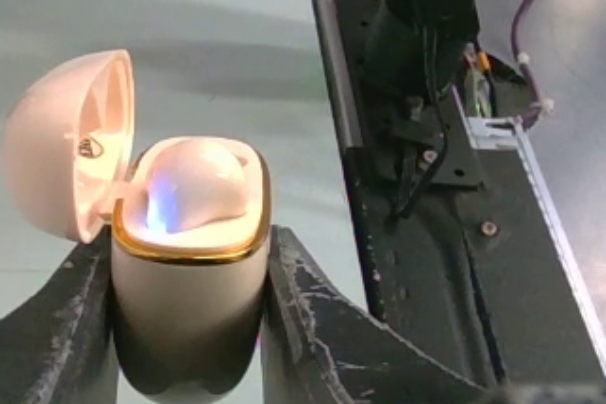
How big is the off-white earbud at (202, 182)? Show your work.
Actual span ≈ 1.4 cm
Opposite edges: (148, 193), (244, 174)
Span in the image = √((244 - 148)² + (193 - 174)²) = 98 px
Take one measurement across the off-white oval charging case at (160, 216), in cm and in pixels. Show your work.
Actual span ≈ 5.2 cm
Opposite edges: (64, 64), (250, 356)
Span in the image = √((250 - 64)² + (356 - 64)²) = 346 px
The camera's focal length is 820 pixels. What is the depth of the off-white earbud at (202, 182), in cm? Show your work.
Depth = focal length × actual span / span in the image = 820 × 1.4 / 98 = 11.7 cm
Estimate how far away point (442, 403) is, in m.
0.07
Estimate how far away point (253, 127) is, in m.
0.53
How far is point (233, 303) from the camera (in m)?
0.11
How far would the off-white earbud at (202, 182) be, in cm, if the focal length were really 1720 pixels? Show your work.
Depth = focal length × actual span / span in the image = 1720 × 1.4 / 98 = 24.6 cm
